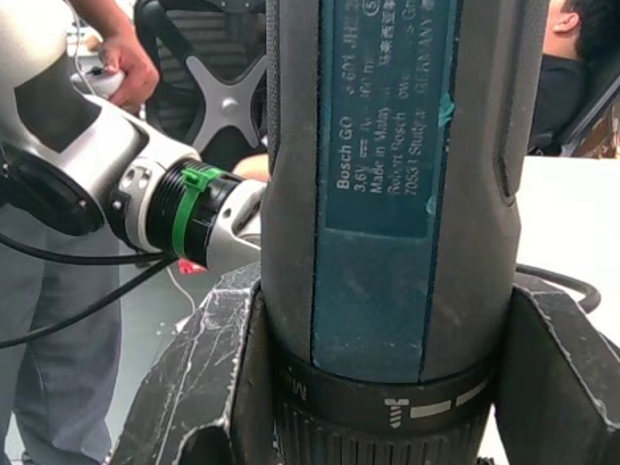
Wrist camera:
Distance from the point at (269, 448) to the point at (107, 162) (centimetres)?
23.8 cm
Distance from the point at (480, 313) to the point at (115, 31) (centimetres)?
81.0 cm
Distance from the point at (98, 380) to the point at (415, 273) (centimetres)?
90.4 cm
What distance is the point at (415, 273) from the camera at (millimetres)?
65 mm
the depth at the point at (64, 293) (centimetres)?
71.7 cm
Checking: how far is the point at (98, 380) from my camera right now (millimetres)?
864 mm
